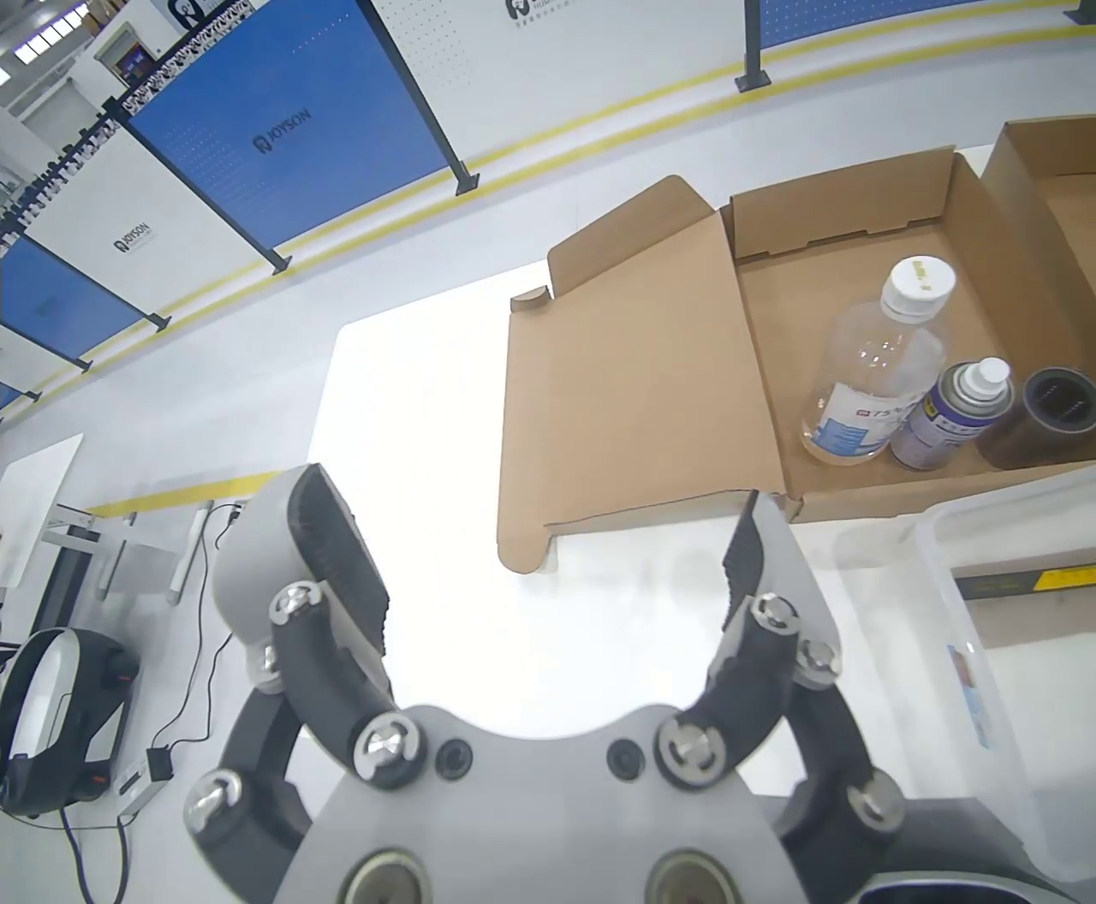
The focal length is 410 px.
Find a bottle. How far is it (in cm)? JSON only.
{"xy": [888, 349], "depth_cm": 22.4}
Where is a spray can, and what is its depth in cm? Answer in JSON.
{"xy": [972, 394], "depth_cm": 23.5}
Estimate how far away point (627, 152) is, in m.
1.841
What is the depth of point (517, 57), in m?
1.752
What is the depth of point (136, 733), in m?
1.484
